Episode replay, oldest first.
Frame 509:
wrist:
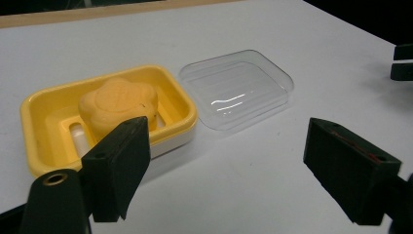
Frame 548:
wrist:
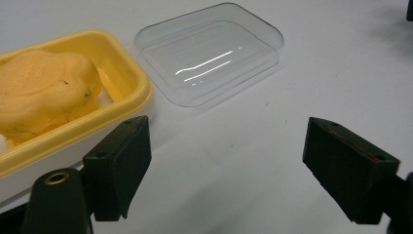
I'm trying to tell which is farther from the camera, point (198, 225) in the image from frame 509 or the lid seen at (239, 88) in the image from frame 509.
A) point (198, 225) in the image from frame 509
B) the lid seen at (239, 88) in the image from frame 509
B) the lid seen at (239, 88) in the image from frame 509
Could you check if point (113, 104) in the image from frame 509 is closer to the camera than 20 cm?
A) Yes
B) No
A) Yes
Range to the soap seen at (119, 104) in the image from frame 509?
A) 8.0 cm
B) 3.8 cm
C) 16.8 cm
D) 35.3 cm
C) 16.8 cm
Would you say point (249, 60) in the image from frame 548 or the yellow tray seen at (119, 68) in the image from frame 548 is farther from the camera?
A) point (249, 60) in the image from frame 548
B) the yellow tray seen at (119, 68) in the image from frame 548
A) point (249, 60) in the image from frame 548
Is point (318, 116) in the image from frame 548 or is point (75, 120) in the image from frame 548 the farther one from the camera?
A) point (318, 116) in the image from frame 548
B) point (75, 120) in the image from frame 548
A) point (318, 116) in the image from frame 548
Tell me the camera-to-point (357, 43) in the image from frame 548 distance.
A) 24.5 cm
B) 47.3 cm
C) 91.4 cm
A) 24.5 cm
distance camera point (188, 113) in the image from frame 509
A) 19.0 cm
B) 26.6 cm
A) 19.0 cm
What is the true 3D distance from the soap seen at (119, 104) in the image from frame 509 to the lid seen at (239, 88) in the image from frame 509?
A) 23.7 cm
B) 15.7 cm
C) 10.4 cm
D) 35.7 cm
B) 15.7 cm
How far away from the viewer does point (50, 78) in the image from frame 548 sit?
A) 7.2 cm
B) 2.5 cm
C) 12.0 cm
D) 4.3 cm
C) 12.0 cm
